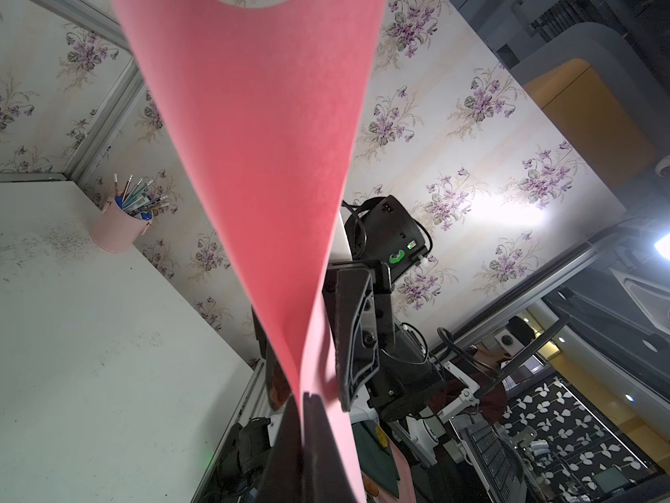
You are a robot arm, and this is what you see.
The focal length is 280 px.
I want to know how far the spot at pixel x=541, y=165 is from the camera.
69.4 cm.
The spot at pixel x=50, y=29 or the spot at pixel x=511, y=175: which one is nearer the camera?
The nearer one is the spot at pixel x=50, y=29.
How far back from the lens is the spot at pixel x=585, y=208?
Around 70.4 cm.
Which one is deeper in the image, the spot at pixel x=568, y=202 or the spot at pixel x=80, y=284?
The spot at pixel x=568, y=202.
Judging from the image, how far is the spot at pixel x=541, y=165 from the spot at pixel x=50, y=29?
About 104.3 cm apart.
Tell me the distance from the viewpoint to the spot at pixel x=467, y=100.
I'd estimate 67.7 cm.
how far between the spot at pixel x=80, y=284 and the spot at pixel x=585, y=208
Looks like 112.4 cm.
